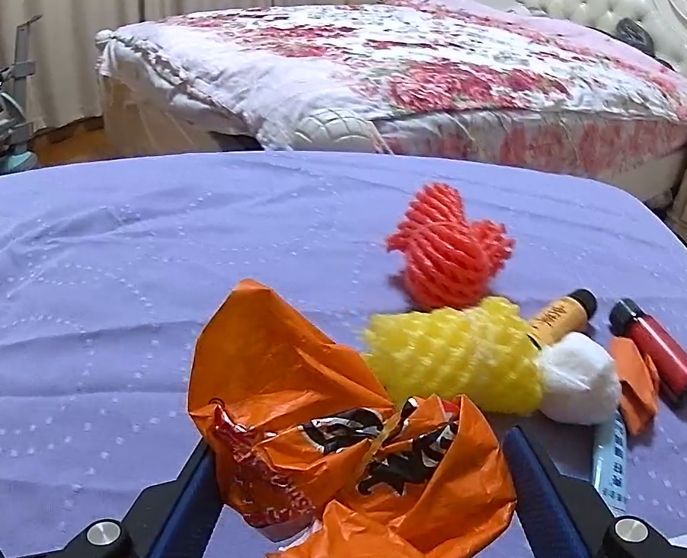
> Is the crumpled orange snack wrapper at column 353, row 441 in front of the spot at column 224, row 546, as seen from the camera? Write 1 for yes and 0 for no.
1
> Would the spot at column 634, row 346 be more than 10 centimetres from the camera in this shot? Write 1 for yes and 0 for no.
1
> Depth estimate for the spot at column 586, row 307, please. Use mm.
Approximately 232 millimetres
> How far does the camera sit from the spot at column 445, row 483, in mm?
Approximately 92 millimetres
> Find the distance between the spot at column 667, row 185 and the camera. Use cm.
Approximately 141.9 centimetres
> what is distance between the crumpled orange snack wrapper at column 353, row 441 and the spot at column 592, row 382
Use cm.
Approximately 11.7 centimetres
